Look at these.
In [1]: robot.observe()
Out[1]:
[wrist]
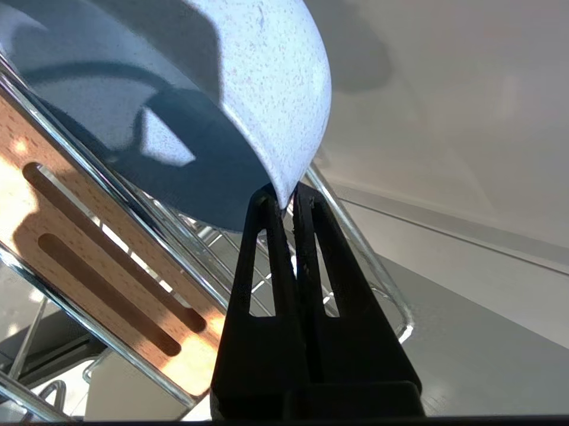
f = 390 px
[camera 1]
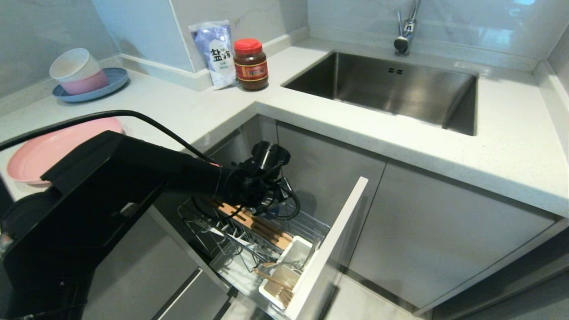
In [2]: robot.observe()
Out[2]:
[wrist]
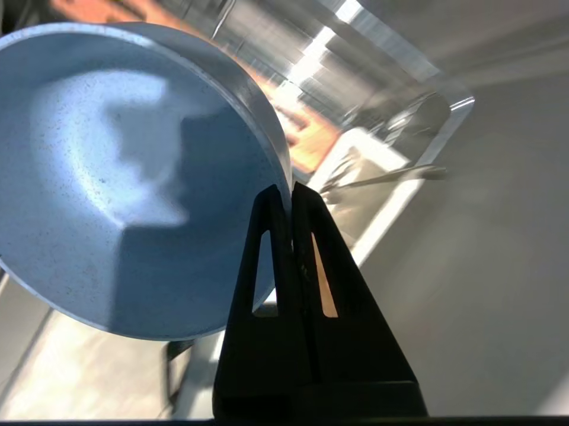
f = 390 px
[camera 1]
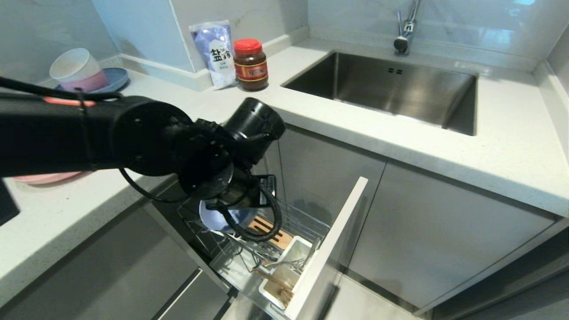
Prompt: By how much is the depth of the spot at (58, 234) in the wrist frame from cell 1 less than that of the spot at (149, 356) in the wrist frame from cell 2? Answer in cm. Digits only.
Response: 79.7

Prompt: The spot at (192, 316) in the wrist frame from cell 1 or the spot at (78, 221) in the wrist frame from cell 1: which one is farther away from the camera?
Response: spot at (192, 316) in the wrist frame from cell 1

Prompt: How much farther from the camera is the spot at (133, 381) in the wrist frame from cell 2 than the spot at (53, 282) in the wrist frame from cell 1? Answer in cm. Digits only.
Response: 80.3

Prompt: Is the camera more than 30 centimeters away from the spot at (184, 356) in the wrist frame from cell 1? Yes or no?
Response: No.

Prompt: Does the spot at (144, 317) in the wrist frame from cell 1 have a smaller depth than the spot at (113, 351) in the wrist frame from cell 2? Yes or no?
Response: Yes.

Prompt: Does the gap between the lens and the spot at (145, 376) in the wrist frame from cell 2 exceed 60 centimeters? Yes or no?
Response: Yes.

